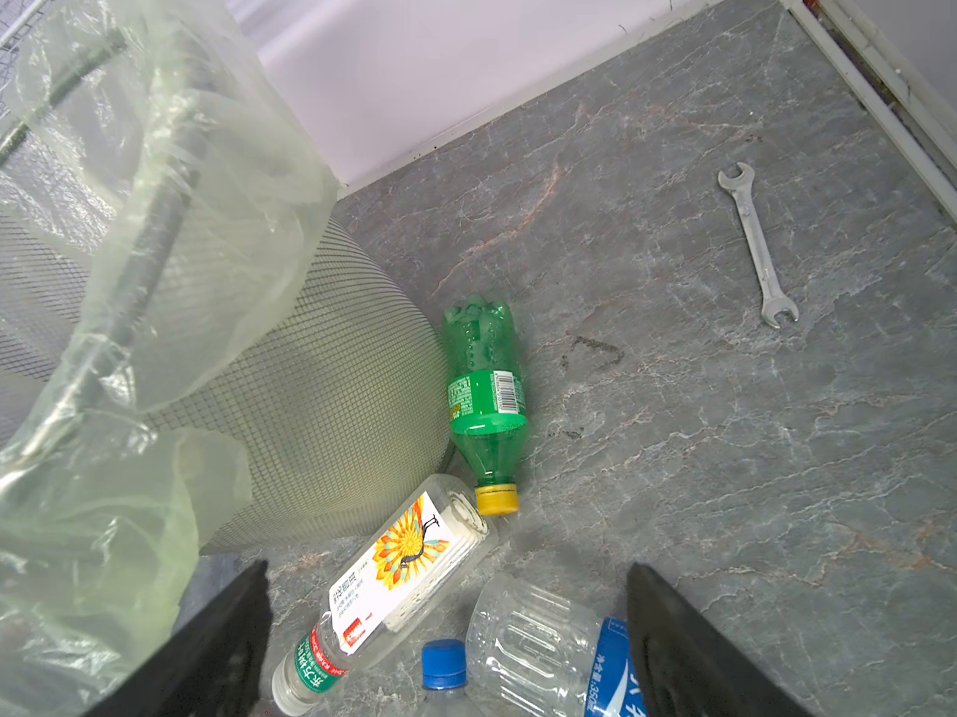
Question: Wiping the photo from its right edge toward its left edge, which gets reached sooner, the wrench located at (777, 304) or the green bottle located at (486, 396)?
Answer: the wrench

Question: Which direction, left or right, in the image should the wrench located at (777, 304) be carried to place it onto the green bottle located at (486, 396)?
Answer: left

